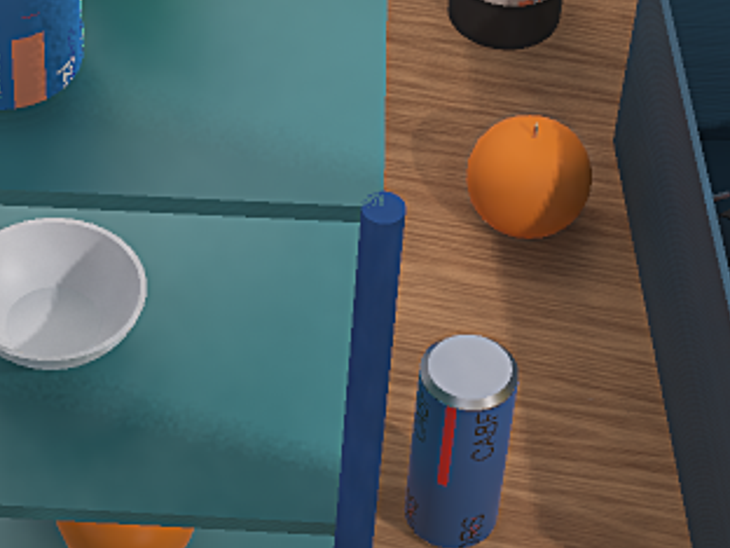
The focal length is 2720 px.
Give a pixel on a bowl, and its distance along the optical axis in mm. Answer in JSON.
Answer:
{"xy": [52, 291], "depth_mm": 1361}

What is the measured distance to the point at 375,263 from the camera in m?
1.132

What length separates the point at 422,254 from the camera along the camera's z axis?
1705 millimetres

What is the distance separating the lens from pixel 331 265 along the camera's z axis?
138.9 cm

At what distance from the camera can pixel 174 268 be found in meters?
1.382

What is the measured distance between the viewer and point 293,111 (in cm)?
115.3

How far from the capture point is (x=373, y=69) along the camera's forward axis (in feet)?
3.848

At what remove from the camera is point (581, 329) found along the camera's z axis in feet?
5.484

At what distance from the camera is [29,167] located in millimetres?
1123
